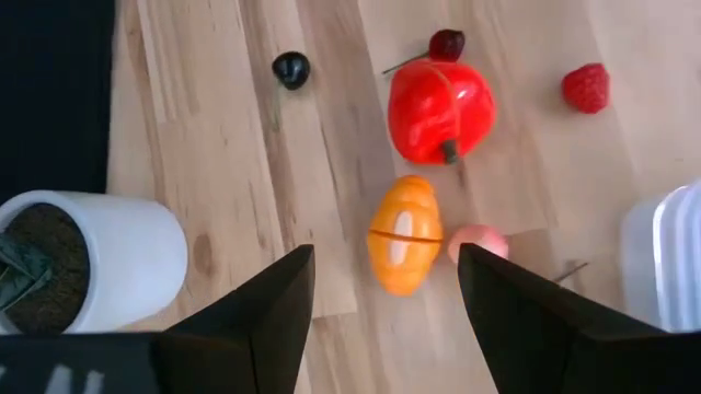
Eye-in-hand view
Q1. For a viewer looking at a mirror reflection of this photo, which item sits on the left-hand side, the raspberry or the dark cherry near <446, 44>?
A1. the raspberry

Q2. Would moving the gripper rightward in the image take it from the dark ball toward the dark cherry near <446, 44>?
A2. yes

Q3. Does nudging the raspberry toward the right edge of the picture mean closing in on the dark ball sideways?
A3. no

